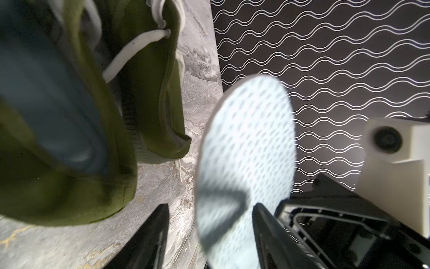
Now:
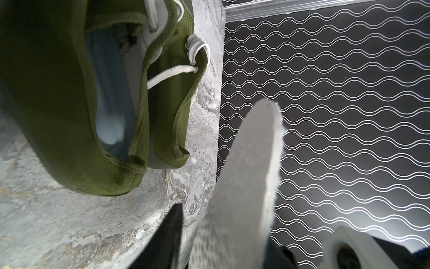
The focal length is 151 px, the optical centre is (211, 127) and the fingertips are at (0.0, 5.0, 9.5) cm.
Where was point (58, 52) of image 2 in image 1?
out of view
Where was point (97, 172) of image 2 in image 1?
[74, 201]
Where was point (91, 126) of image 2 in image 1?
[36, 154]
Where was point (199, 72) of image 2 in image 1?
[173, 35]
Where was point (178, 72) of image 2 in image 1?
[144, 44]
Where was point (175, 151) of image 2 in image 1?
[170, 143]
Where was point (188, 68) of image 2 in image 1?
[157, 35]
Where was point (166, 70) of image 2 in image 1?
[126, 45]
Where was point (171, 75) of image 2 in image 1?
[136, 51]
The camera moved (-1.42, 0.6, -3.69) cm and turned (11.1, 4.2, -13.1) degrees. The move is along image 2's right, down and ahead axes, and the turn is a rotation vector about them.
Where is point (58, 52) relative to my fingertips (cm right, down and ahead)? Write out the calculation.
Same point in image 1: out of view, so can't triangulate
Depth by eye ≈ 8.7 cm
Right of the camera ≈ -8.8 cm
Down from the camera ≈ -4.1 cm
Offset = (right, down, depth) − fingertips = (-8.8, -4.1, 8.7) − (0.0, 5.0, 9.5) = (-8.8, -9.1, -0.8) cm
If I closed now, would that point be between the fingertips? no
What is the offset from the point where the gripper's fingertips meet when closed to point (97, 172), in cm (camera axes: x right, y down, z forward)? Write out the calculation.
Same point in image 1: (74, 201)
Lens distortion: small
Corrected for the turn = (74, 201) rotated by (-11.1, -4.2, 13.1) degrees = (15, 207)
Parallax in x = 15 − 97 = -82 px
Pixels from centre = 15 − 211 = -196 px
Depth = (focal length × move right − pixels from centre × move ahead) / parallax = (151 × (-1.42) − (-196) × (-3.69)) / (-82) = (-214.42 − 723.24) / (-82) = -937.66 / (-82) = 11.4 cm
Right of the camera ≈ -8.7 cm
Down from the camera ≈ 3.2 cm
Offset = (right, down, depth) − fingertips = (-8.7, 3.2, 11.4) − (0.0, 5.0, 9.5) = (-8.7, -1.8, 1.9) cm
If I closed now, would that point be between the fingertips? no
